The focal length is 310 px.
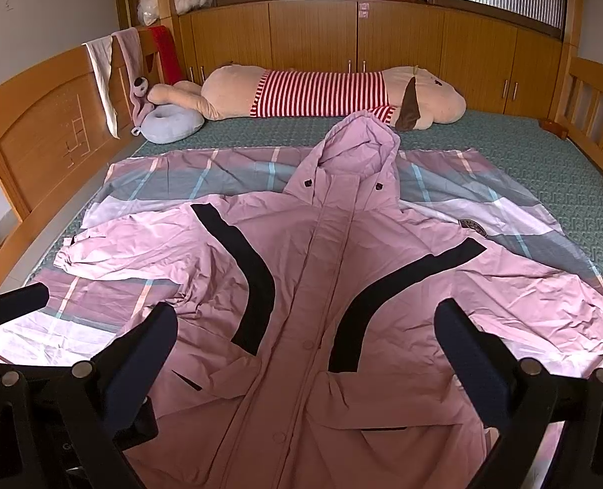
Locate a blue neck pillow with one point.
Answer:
(173,123)

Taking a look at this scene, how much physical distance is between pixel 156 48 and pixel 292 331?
1258 millimetres

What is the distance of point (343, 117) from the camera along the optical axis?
108.9 centimetres

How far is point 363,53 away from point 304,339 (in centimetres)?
118.5

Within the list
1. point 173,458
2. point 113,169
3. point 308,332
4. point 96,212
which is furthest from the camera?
point 113,169

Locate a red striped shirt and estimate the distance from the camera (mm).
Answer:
[323,96], 1051 mm

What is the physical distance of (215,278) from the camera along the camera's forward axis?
52.8 cm

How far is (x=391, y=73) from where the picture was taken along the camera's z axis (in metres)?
1.008

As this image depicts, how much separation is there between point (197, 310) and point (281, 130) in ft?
2.475

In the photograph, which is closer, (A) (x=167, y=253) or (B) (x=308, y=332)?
(B) (x=308, y=332)

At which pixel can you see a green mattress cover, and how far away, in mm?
[561,190], 705 mm

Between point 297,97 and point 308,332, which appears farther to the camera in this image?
point 297,97

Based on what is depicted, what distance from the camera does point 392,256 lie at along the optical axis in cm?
55.7

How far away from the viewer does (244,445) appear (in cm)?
32.8

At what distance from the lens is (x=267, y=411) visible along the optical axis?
1.187 feet

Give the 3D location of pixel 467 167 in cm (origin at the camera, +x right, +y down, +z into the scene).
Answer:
(49.0, -21.7, 79.0)

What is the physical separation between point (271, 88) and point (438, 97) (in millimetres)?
633

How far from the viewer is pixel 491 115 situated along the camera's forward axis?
1.123 metres

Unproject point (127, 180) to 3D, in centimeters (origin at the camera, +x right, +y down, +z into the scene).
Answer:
(-54.7, -19.0, 83.9)

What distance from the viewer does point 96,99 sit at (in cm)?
77.4
